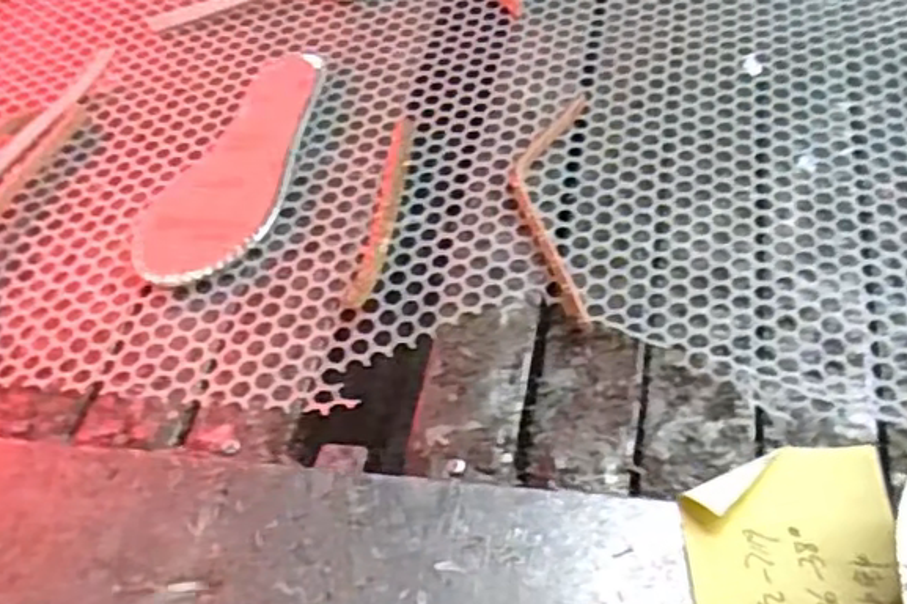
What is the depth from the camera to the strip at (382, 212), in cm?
61.0
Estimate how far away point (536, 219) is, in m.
0.597
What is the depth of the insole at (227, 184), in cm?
64.2
